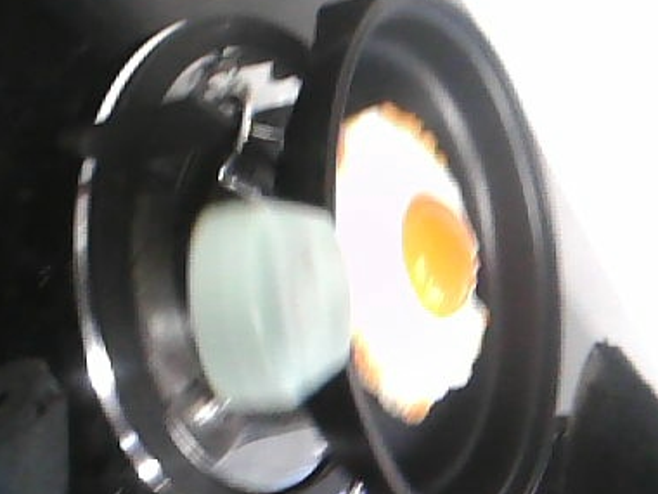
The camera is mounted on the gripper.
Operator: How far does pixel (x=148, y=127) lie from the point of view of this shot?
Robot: ~20.9 centimetres.
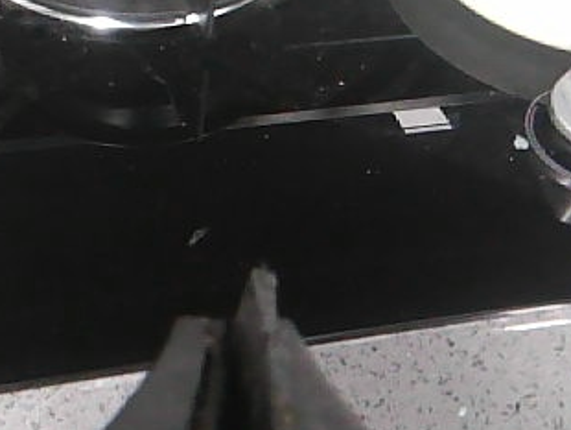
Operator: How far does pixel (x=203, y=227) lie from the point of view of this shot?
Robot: ~32.8 centimetres.
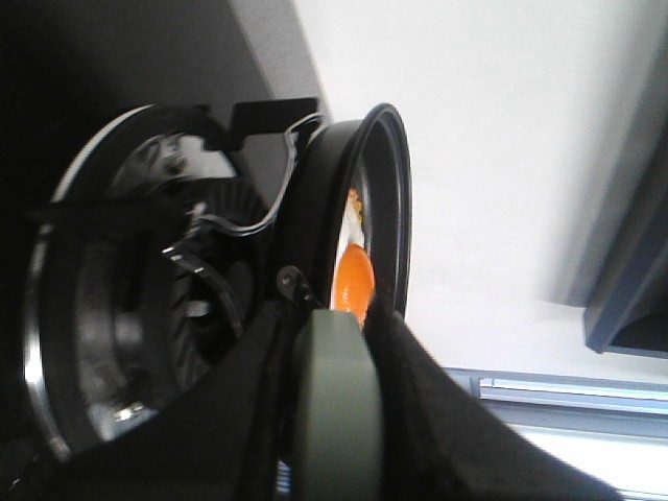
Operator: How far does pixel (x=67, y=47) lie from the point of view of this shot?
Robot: ~19.3 centimetres.
